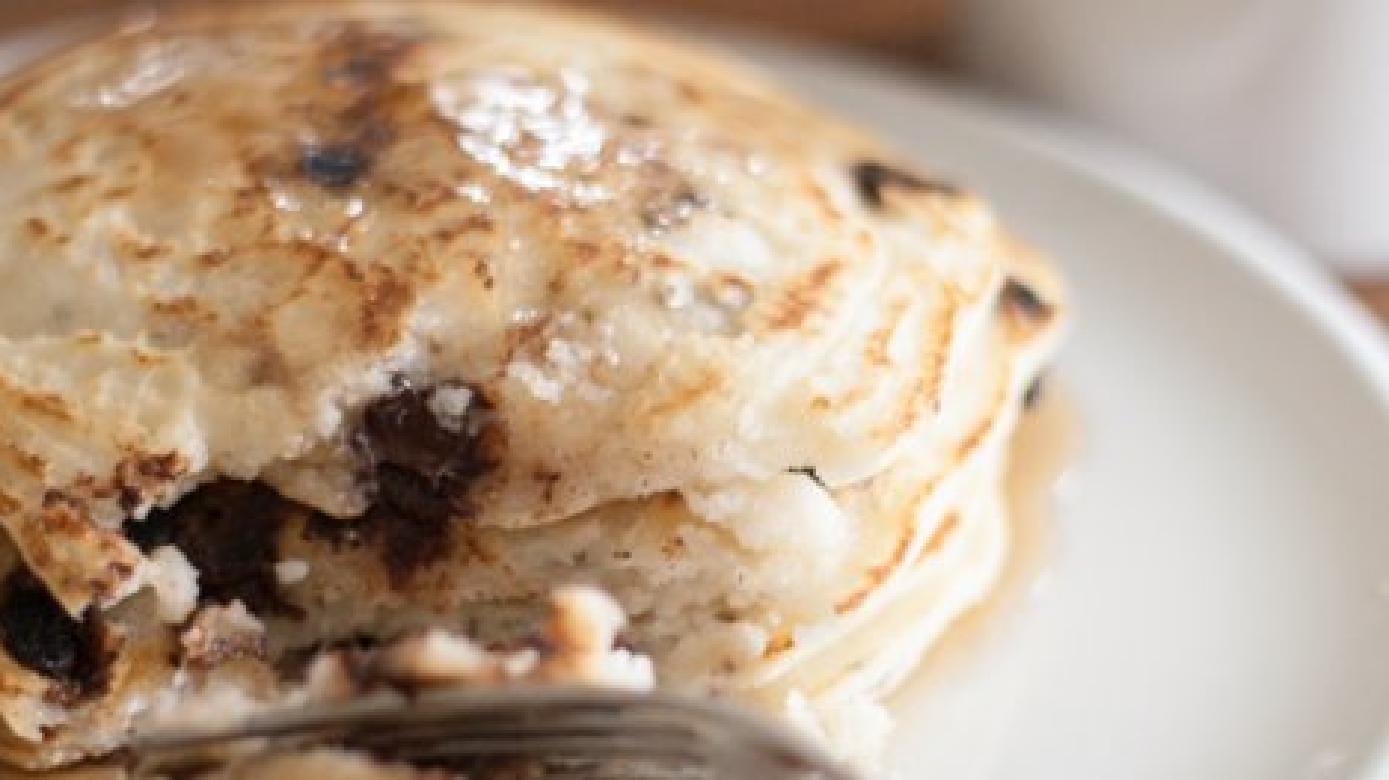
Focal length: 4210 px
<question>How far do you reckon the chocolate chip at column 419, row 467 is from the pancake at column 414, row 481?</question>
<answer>0.2 cm</answer>
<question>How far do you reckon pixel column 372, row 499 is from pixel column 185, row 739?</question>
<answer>4.2 cm</answer>
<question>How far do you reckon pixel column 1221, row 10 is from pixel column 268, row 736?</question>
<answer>18.7 cm</answer>
